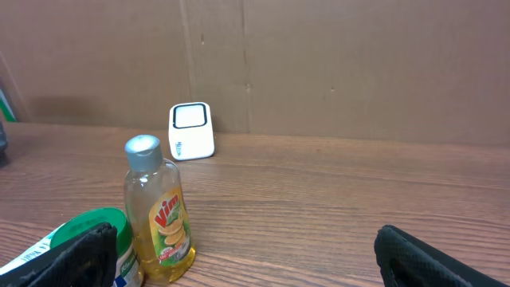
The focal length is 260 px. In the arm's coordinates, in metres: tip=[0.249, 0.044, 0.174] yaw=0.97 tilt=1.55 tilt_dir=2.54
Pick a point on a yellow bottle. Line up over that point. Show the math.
Yellow bottle: at (156, 212)
Going straight down, the gripper lands: below the image
Error right in the image ≈ -0.098 m
Error up in the image ≈ 0.123 m
Image right, in the arm's axes = (cos(yaw), sin(yaw)) = (cos(0.97), sin(0.97)) = (0.565, 0.825)
Image up, in the arm's axes = (-sin(yaw), cos(yaw)) = (-0.825, 0.565)
Move = error right × image right + error up × image up = -0.098 × (0.565, 0.825) + 0.123 × (-0.825, 0.565) = (-0.157, -0.011) m
Goal = tip + move = (0.249, 0.044) + (-0.157, -0.011) = (0.092, 0.033) m
Length of the move = √((-0.157)² + (-0.011)²) = 0.157 m
Lined up before moving (within 0.02 m)? 0.157 ≥ 0.02, so no
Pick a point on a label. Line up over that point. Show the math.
Label: at (169, 222)
Going straight down, the gripper lands: below the image
Error right in the image ≈ -0.090 m
Error up in the image ≈ 0.128 m
Image right, in the arm's axes = (cos(yaw), sin(yaw)) = (cos(0.97), sin(0.97)) = (0.565, 0.825)
Image up, in the arm's axes = (-sin(yaw), cos(yaw)) = (-0.825, 0.565)
Move = error right × image right + error up × image up = -0.090 × (0.565, 0.825) + 0.128 × (-0.825, 0.565) = (-0.156, -0.002) m
Goal = tip + move = (0.249, 0.044) + (-0.156, -0.002) = (0.093, 0.042) m
Length of the move = √((-0.156)² + (-0.002)²) = 0.156 m
Lined up before moving (within 0.02 m)? 0.156 ≥ 0.02, so no
